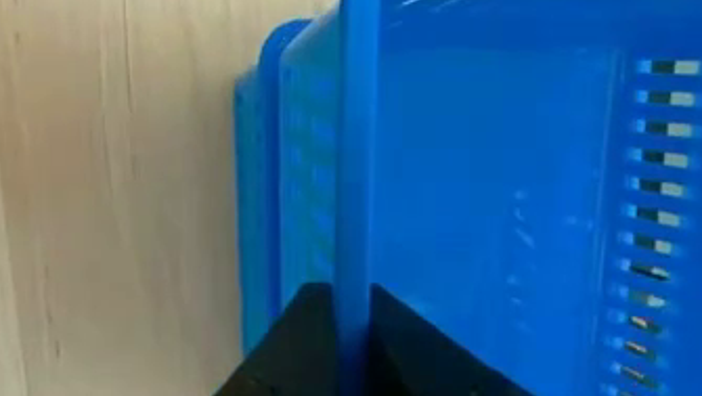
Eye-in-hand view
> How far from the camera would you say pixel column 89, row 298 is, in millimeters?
185 mm.
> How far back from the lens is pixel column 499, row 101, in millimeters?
161 mm.
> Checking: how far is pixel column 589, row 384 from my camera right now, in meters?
0.180 m.
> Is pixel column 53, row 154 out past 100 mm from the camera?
Yep.
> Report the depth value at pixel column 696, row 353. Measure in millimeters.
163 mm.
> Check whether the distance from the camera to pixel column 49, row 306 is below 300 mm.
Yep.
